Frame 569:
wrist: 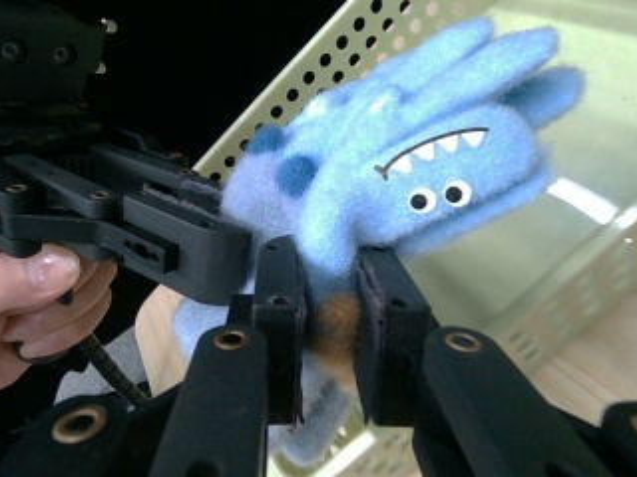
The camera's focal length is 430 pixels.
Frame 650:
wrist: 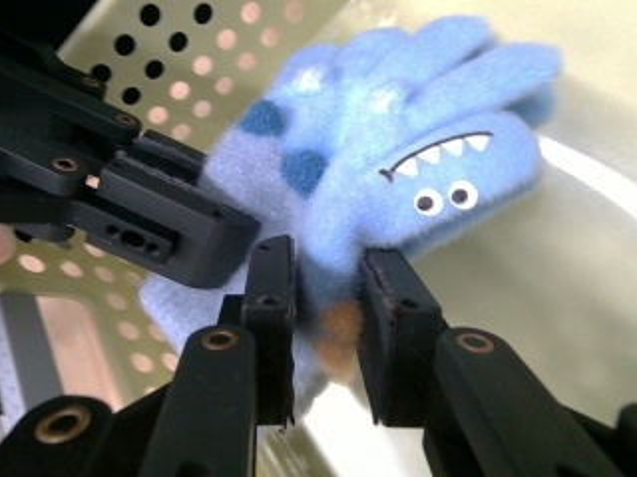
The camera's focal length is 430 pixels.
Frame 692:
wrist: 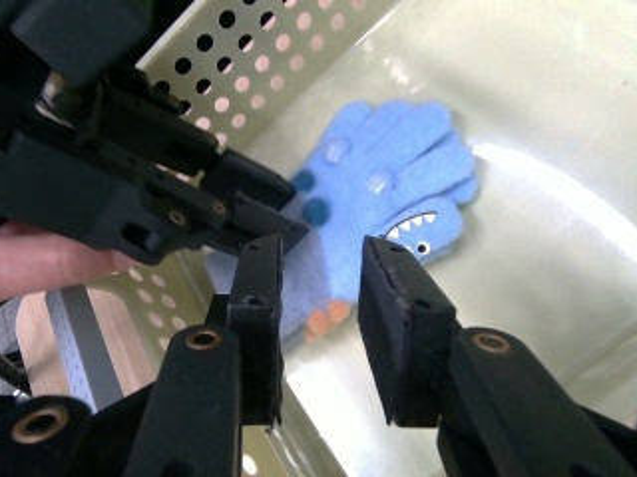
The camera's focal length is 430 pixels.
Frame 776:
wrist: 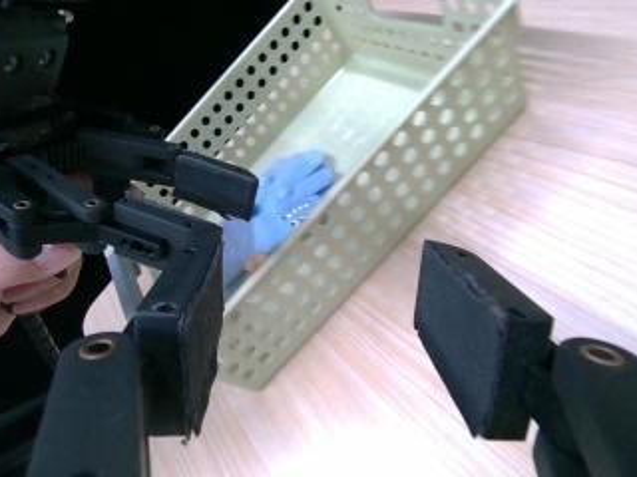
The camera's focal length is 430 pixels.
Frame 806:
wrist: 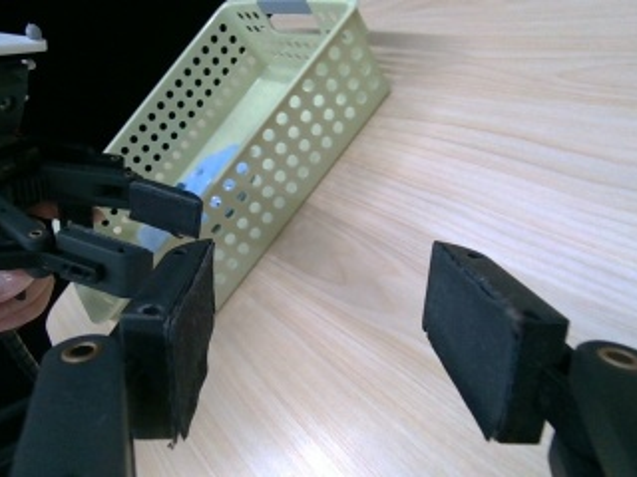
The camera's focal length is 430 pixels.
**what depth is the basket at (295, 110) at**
Around 304 mm.

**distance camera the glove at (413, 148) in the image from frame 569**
The depth is 89 mm.

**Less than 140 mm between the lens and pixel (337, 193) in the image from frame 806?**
no

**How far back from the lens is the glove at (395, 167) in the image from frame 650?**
The camera is 89 mm from the glove at (395, 167) in the image from frame 650.

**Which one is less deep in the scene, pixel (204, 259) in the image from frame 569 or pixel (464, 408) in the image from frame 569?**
Pixel (464, 408) in the image from frame 569 is closer.

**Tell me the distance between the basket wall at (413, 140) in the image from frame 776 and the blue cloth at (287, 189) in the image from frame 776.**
It's about 128 mm.

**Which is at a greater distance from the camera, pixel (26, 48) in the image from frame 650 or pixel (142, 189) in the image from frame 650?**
Pixel (26, 48) in the image from frame 650, I'd say.

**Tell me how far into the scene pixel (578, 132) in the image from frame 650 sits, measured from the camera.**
Looks like 156 mm.

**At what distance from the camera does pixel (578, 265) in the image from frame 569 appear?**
Estimated at 135 mm.

